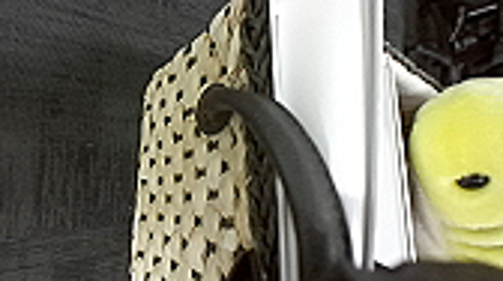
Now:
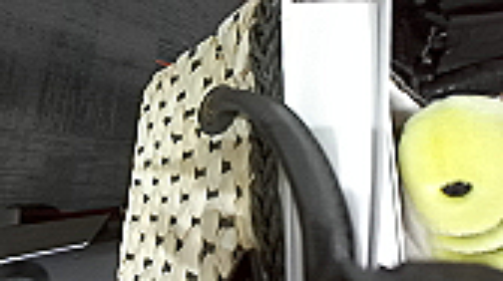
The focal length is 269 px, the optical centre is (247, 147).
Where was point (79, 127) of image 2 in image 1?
[92, 216]
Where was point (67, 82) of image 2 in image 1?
[69, 161]
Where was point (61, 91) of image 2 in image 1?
[63, 175]
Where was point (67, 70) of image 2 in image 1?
[67, 145]
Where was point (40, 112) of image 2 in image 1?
[39, 210]
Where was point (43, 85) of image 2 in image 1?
[38, 173]
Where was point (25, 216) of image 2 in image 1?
out of view
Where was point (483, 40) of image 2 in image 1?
out of view
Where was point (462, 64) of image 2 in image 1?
out of view
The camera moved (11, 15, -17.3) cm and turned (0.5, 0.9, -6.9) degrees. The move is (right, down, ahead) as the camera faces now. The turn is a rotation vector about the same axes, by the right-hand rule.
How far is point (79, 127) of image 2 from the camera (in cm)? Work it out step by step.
In image 1: (92, 216)
Lens distortion: small
Without the rotation = (92, 216) rotated by (-0.5, -0.9, 6.9) degrees = (79, 200)
Parallax in y = 200 − 127 = 73 px
Pixels from centre = 200 − 147 = 53 px
Depth = (focal length × move down − pixels from centre × move ahead) ÷ parallax = (269 × 15 − 53 × (-17.3)) ÷ 73 = (4035 − (-916.9)) ÷ 73 = 4951.9 ÷ 73 = 67.8 cm
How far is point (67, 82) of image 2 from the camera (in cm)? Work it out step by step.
In image 1: (69, 161)
Lens distortion: small
Without the rotation = (69, 161) rotated by (-0.5, -0.9, 6.9) degrees = (62, 142)
Parallax in y = 142 − 82 = 60 px
Pixels from centre = 142 − 147 = -5 px
Depth = (focal length × move down − pixels from centre × move ahead) ÷ parallax = (269 × 15 − (-5) × (-17.3)) ÷ 60 = (4035 − 86.5) ÷ 60 = 3948.5 ÷ 60 = 65.8 cm
